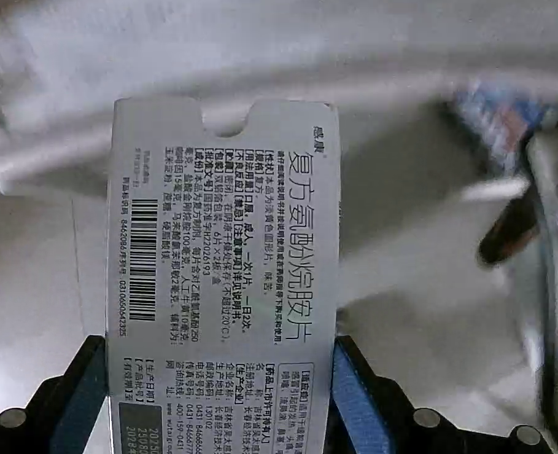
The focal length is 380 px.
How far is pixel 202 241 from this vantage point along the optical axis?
0.382ft

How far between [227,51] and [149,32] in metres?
0.044

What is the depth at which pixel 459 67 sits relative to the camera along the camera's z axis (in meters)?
0.214

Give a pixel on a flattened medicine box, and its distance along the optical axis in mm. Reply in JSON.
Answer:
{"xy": [221, 306], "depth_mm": 116}

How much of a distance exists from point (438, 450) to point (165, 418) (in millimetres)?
86

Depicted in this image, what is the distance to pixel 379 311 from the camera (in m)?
0.812

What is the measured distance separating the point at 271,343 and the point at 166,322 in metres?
0.034

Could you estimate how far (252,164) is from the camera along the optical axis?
122 millimetres

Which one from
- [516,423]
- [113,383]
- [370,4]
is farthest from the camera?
[516,423]

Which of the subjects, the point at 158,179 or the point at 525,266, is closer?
the point at 158,179

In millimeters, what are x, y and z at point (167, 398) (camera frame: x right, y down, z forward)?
(-35, 56, 111)

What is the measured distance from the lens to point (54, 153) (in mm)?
254

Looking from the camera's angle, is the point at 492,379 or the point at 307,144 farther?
the point at 492,379

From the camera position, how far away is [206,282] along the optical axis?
0.116m

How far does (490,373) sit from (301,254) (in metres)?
0.918

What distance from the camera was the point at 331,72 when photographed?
0.705 ft

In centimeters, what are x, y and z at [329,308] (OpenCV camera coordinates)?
(1.7, 2.7, 12.3)

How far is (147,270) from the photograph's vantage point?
113 mm
